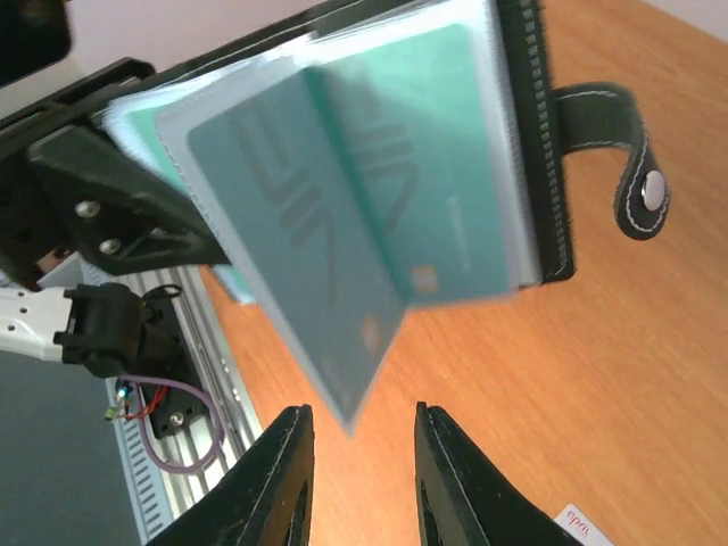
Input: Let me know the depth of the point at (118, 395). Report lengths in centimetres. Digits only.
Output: 54.1
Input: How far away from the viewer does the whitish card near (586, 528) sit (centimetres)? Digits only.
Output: 37.0
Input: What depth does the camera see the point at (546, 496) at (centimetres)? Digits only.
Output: 38.8
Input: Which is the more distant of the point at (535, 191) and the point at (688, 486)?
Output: point at (688, 486)
